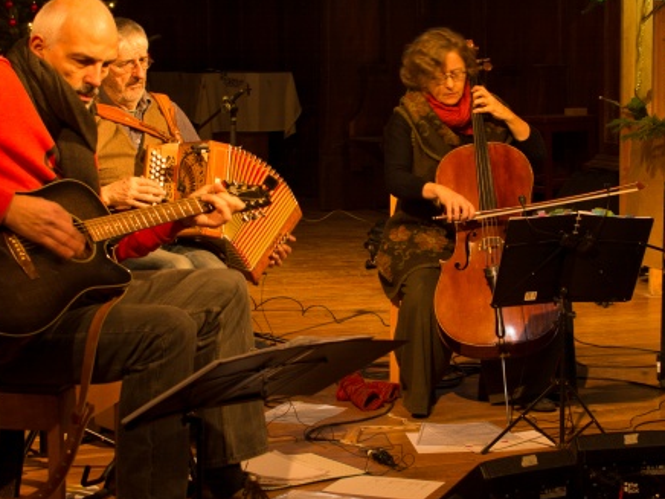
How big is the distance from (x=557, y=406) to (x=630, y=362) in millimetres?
848

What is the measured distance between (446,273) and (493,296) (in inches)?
19.0

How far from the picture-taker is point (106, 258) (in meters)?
3.83

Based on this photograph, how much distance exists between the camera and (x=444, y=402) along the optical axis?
5627 mm

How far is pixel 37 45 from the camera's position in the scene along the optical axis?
3.98 m

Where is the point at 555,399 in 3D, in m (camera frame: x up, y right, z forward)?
(-0.59, 0.88, 5.55)

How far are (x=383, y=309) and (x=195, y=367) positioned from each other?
3278 mm

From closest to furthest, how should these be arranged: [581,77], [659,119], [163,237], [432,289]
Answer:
1. [163,237]
2. [432,289]
3. [659,119]
4. [581,77]

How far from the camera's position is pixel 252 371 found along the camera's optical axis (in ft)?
10.4

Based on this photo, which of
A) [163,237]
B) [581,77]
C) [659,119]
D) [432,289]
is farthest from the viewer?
[581,77]

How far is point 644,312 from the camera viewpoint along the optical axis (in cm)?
730

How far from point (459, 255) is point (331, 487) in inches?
43.0

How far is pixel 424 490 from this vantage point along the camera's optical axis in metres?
4.45

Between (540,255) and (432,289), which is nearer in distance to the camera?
(540,255)

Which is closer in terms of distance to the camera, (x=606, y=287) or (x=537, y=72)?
(x=606, y=287)

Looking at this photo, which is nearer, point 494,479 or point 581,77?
point 494,479

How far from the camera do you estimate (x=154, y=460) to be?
3.85m

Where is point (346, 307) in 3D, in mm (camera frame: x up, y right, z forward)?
(-303, 77, 7383)

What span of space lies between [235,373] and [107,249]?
0.95 m

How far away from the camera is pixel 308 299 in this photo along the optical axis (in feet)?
24.9

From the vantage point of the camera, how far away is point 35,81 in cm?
387

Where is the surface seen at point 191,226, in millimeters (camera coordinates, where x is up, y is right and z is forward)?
(72, -437, 4395)

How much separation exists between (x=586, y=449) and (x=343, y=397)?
5.95 ft
